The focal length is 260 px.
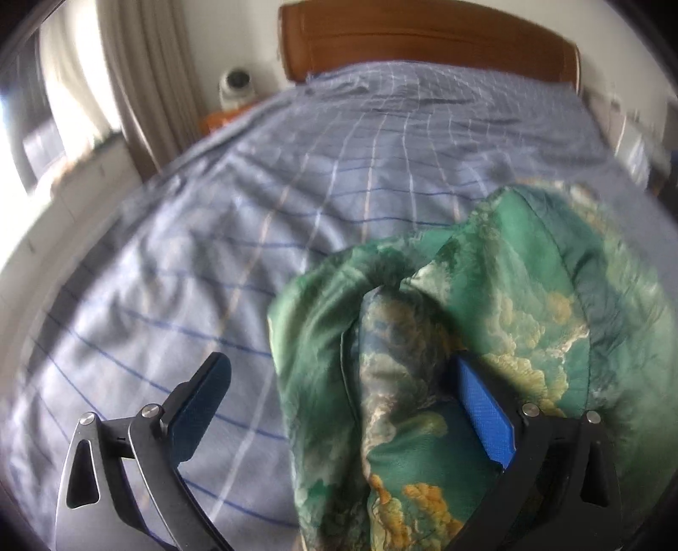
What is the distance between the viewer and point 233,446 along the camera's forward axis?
4.92 inches

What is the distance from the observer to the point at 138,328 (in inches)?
7.39

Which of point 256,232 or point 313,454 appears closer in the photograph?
point 313,454

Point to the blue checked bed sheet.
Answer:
(211, 237)

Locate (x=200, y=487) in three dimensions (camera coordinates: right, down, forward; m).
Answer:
(-0.081, 0.121, 0.103)

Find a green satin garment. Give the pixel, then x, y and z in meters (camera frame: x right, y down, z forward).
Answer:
(500, 305), at (0.079, 0.011, 0.108)

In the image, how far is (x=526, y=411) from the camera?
6.2 cm

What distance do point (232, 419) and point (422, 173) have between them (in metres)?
0.33

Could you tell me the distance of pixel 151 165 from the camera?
3.933 feet

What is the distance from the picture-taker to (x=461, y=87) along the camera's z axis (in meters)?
0.79

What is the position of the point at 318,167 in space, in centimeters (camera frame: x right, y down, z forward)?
(-2.5, -15.5, 33.3)

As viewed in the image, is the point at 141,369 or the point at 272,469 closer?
the point at 272,469

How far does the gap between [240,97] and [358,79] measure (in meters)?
0.85

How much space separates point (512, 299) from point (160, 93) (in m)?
1.90

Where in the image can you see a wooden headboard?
[423,38]

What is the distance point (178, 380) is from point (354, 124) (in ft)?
1.71

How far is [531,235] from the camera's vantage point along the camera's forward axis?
107mm

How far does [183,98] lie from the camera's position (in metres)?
1.21

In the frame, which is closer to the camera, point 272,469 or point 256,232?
point 272,469

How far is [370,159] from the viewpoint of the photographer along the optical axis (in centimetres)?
34.3
